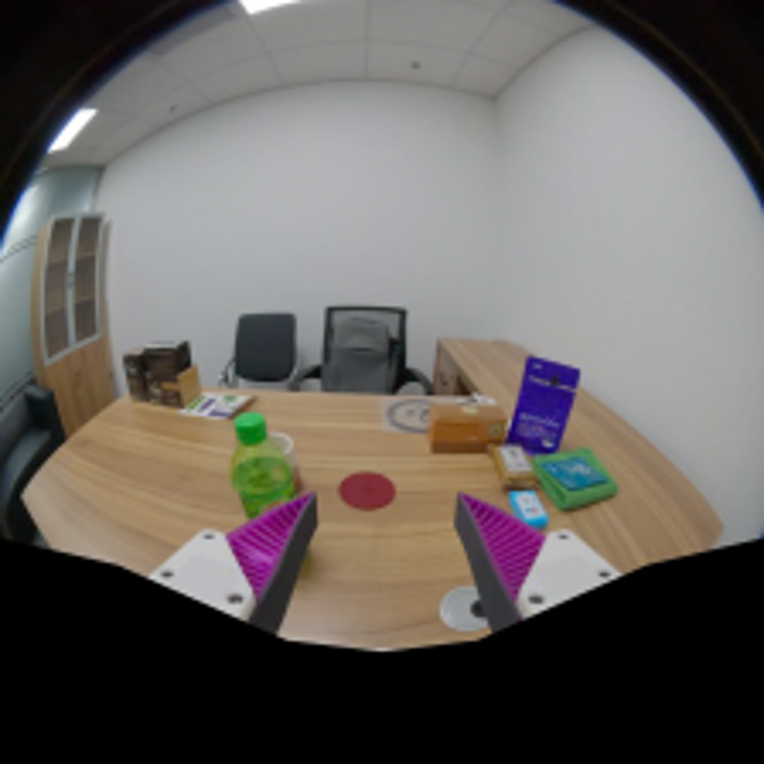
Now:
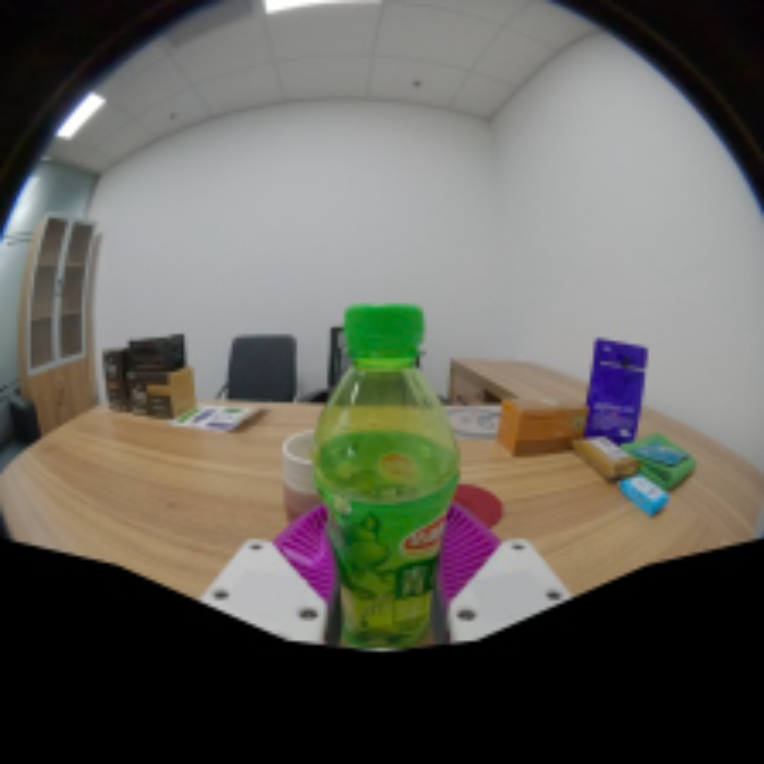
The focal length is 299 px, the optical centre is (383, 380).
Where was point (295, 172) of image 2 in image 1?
[293, 155]
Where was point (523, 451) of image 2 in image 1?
[441, 449]
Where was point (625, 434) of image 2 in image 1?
[548, 445]
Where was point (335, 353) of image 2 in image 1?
[329, 332]
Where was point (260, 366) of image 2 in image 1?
[263, 342]
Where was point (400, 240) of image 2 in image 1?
[396, 220]
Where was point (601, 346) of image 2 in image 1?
[532, 363]
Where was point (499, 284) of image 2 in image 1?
[494, 264]
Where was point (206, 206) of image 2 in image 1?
[209, 191]
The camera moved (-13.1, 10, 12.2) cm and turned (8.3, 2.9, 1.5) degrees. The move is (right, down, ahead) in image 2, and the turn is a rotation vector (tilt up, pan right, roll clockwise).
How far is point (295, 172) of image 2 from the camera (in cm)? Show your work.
Same point in image 1: (293, 155)
Lens distortion: too large to triangulate
Depth ≈ 145.7 cm
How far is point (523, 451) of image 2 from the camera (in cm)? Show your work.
Same point in image 1: (441, 449)
Lens distortion: too large to triangulate
Depth ≈ 41.7 cm
